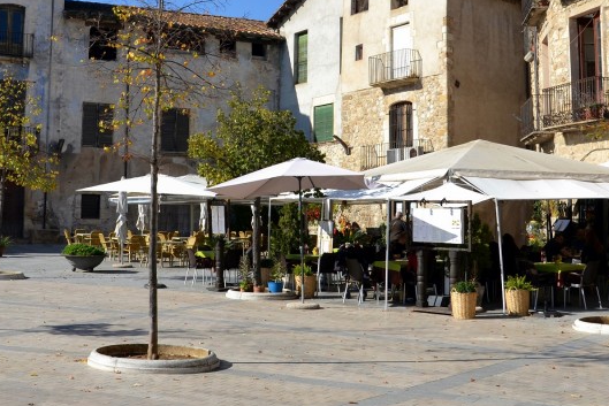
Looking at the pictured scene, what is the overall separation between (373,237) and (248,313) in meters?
6.71

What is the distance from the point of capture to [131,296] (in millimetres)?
15534

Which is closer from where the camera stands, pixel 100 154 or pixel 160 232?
pixel 160 232

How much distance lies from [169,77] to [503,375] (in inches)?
175

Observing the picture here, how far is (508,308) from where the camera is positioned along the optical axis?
44.9 feet

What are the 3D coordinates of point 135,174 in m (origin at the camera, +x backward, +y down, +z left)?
(-34.08, -1.09, 6.40)

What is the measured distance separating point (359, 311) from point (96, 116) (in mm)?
22211

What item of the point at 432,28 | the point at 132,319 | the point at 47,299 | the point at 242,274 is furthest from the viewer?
the point at 432,28

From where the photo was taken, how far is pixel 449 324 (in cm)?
1241

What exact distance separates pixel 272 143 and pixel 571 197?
39.2 feet

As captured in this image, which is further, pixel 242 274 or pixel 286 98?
pixel 286 98

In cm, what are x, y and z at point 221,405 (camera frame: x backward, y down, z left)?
(-696, 152, 63)

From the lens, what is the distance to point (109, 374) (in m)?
8.14

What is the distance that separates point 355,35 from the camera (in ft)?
103

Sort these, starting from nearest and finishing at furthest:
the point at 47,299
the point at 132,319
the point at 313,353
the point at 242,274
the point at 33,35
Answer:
the point at 313,353, the point at 132,319, the point at 47,299, the point at 242,274, the point at 33,35

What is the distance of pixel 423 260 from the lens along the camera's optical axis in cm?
1438

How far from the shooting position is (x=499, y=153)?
14132mm

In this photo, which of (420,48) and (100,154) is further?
(100,154)

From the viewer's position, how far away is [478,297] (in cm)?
1342

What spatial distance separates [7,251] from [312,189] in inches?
638

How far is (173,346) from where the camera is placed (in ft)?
29.9

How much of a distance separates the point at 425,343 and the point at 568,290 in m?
6.14

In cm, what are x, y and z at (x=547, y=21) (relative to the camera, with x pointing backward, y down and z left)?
(-2259, -452, -602)
